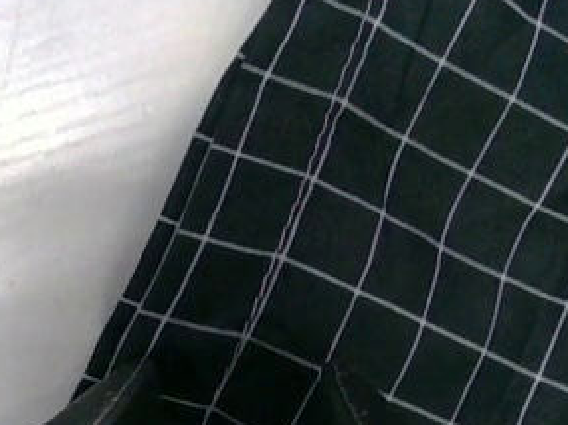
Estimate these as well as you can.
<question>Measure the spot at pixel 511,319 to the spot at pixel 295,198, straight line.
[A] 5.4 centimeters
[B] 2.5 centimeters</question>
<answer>[A] 5.4 centimeters</answer>
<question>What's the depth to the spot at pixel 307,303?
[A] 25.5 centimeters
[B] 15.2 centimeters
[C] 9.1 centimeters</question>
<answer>[B] 15.2 centimeters</answer>
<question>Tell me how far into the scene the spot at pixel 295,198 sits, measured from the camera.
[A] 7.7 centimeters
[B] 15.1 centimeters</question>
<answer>[B] 15.1 centimeters</answer>
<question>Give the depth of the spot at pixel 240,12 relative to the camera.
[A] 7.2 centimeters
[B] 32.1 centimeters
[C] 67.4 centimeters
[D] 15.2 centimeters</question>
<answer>[D] 15.2 centimeters</answer>
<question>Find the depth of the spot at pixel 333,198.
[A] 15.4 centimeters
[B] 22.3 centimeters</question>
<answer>[A] 15.4 centimeters</answer>
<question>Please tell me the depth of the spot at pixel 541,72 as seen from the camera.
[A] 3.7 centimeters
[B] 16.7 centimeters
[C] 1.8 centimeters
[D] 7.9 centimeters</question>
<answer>[B] 16.7 centimeters</answer>
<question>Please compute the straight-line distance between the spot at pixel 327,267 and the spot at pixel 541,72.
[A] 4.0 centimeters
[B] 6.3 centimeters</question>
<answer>[B] 6.3 centimeters</answer>
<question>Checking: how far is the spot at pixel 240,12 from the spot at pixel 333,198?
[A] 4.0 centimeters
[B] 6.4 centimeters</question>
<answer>[A] 4.0 centimeters</answer>
